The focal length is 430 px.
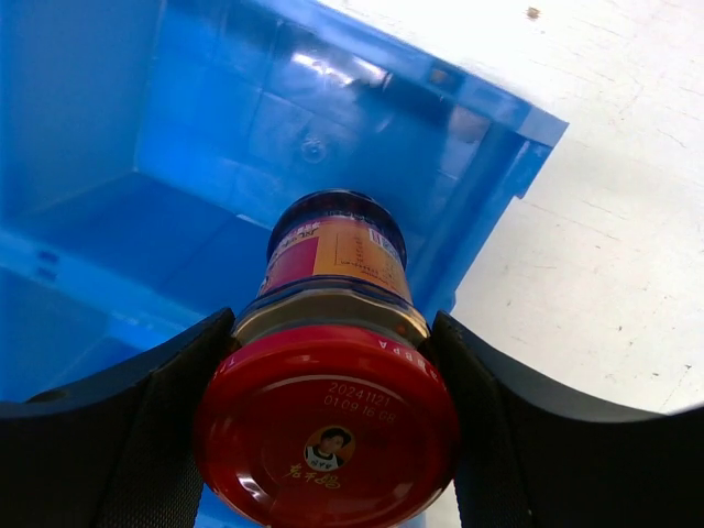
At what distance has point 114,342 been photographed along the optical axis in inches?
13.86

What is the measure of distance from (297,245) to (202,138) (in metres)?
0.164

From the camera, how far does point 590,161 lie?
255 millimetres

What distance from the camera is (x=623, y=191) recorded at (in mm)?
261

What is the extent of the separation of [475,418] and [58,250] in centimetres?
19.9

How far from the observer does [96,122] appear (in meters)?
0.235

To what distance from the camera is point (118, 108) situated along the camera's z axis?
0.249m

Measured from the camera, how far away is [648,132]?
24.5 centimetres

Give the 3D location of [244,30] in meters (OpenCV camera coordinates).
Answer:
(-0.061, -0.137, 0.243)

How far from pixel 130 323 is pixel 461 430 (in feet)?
1.048

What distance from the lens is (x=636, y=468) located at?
0.158ft

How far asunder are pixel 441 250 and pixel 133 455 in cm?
21.9

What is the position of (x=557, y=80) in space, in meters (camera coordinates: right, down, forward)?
(0.114, -0.106, 0.238)

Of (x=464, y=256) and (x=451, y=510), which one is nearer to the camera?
(x=464, y=256)

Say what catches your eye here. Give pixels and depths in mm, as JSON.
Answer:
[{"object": "red-capped bottle", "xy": [330, 363], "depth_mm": 94}]

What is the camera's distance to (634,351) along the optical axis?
1.021 ft

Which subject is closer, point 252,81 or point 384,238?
point 384,238

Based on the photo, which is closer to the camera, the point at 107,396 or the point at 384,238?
the point at 107,396
